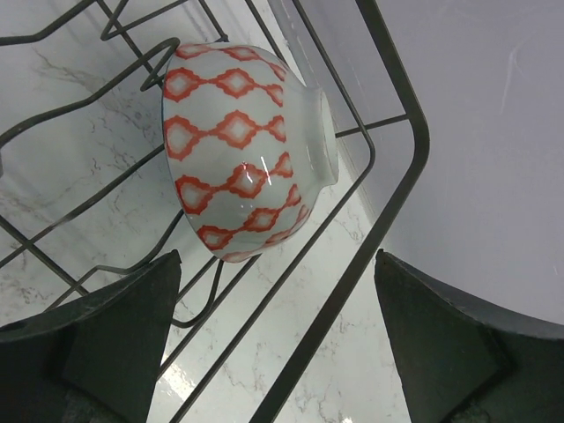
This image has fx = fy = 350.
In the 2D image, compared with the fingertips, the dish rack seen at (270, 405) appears lower.
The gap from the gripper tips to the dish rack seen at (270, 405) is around 62 mm.
